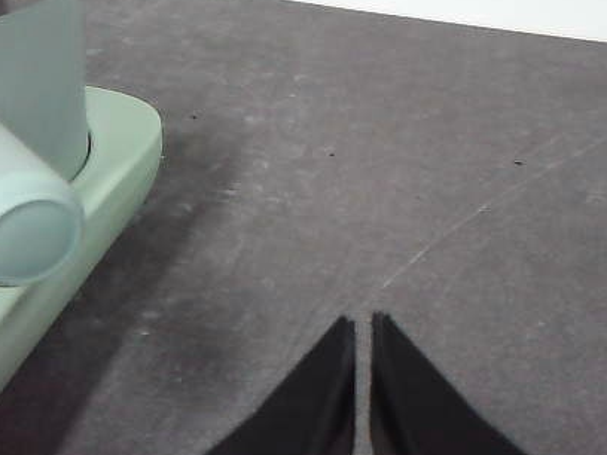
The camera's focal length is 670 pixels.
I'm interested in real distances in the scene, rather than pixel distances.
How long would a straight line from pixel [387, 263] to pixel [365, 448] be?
about 113 mm
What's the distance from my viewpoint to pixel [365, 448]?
about 260 mm
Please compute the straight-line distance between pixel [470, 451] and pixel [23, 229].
about 132 mm
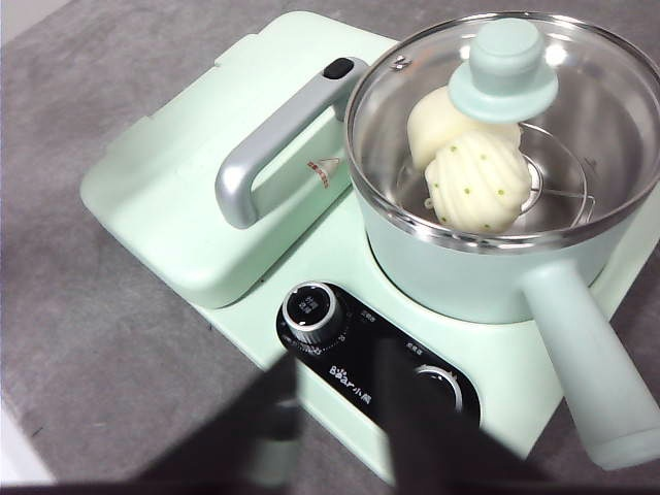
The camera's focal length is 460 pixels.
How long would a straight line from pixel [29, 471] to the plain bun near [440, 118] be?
about 369 mm
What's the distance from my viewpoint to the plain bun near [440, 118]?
about 269 mm
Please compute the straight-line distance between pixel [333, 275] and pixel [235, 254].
about 65 mm
